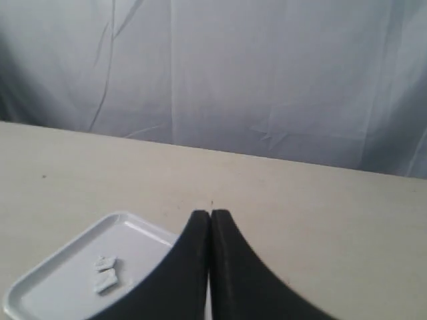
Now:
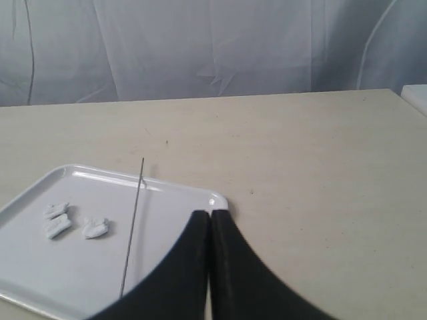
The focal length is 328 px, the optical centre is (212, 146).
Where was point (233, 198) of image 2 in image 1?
hidden
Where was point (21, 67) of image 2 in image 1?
[93, 94]
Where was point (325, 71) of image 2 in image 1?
[379, 149]
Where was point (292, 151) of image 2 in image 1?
[333, 240]
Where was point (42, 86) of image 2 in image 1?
[107, 114]
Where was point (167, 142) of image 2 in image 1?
[212, 202]
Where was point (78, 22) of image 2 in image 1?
[150, 66]
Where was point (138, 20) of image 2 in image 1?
[204, 73]
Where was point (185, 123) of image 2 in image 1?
[231, 183]
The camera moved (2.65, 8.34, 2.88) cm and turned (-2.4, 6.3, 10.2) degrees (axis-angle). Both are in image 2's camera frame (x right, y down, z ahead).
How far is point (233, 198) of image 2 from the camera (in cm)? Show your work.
Match in image 1: hidden, so can't triangulate
Estimated depth ≈ 40.7 cm
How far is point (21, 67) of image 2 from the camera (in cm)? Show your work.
Match in image 1: (93, 94)
Lens distortion: small
Without the rotation = (93, 94) rotated by (2.4, -6.3, -10.2) degrees = (40, 103)
Shift in y = 103 - 67 = 36 px
Pixels from centre = 103 - 146 = -43 px
Depth = (focal length · move down - pixels from centre · move ahead) / shift = (328 · 8.34 - (-43) · 2.88) / 36 = (2735.52 - (-123.84)) / 36 = 2859.36 / 36 = 79.4 cm
